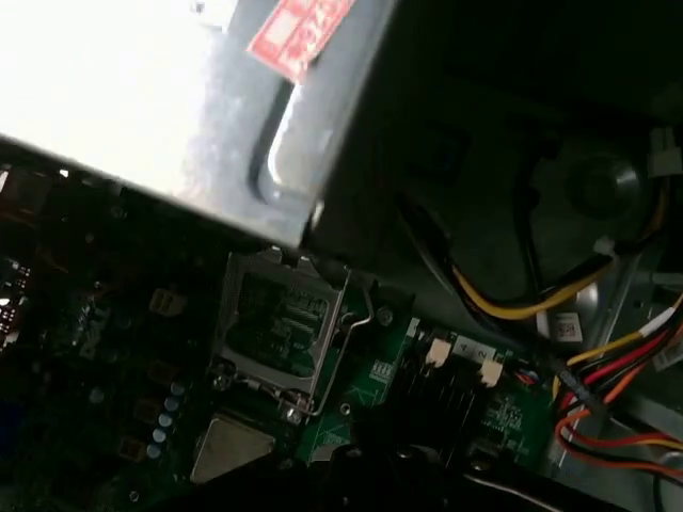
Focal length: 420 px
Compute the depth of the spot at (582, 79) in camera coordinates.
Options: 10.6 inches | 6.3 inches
6.3 inches
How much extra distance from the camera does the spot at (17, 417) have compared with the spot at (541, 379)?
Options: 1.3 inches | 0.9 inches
1.3 inches
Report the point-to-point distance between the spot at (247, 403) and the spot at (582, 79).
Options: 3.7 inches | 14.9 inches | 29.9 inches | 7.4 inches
7.4 inches
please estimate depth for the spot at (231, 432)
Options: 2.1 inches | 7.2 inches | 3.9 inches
7.2 inches
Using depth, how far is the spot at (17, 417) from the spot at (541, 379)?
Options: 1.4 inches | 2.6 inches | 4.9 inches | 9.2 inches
9.2 inches
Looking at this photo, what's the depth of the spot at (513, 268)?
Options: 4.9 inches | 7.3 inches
7.3 inches
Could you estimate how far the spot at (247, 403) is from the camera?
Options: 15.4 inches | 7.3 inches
7.3 inches
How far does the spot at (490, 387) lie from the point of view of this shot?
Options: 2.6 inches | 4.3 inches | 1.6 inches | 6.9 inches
6.9 inches
